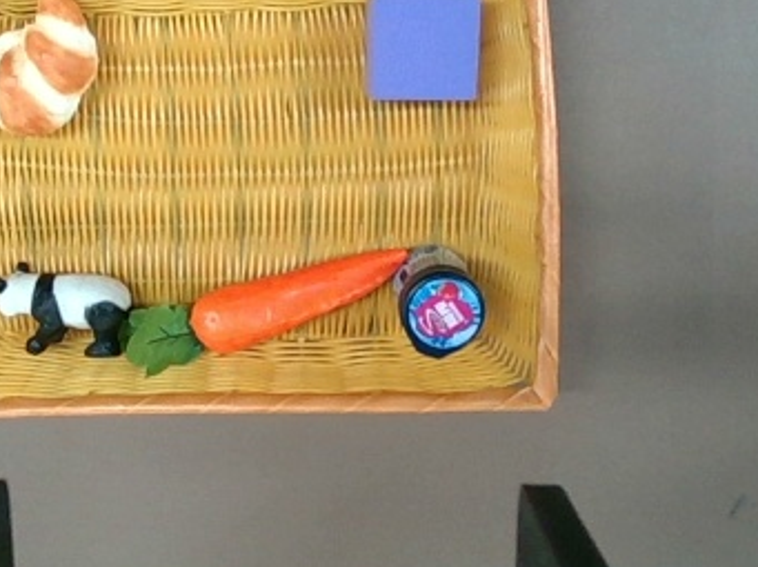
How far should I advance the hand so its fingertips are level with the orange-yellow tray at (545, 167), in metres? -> 0.335
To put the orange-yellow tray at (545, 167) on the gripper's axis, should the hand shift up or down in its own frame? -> up
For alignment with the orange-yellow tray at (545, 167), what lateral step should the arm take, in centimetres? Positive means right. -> +14.0
